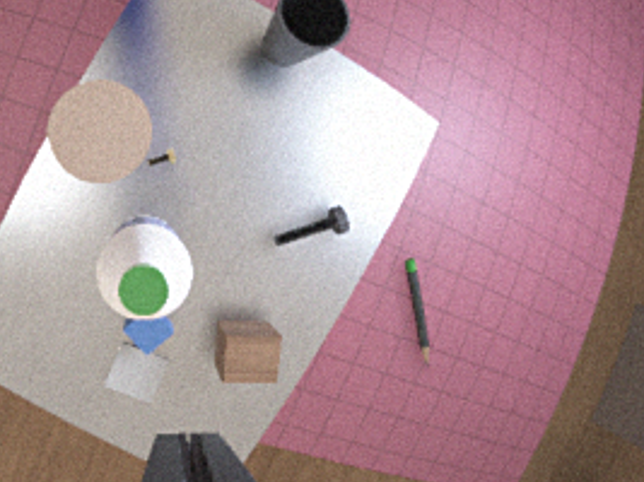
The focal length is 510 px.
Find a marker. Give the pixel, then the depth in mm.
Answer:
(418, 307), 573 mm

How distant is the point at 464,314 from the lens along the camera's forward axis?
2.003 ft

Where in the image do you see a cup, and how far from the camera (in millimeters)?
(307, 20), 473 millimeters

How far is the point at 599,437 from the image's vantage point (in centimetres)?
171.7

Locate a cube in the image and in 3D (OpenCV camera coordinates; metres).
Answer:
(148, 331), at (-0.159, 0.086, 0.453)

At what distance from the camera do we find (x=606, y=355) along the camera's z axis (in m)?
1.660

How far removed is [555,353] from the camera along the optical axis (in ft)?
2.219

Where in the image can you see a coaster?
(100, 131)

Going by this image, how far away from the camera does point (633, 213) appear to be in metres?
1.639

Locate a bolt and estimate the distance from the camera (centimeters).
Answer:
(317, 227), 51.5 centimeters

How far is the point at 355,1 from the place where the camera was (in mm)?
529

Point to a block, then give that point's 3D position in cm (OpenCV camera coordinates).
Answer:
(247, 353), at (-6.7, 10.3, 46.4)

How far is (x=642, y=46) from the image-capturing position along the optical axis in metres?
0.706
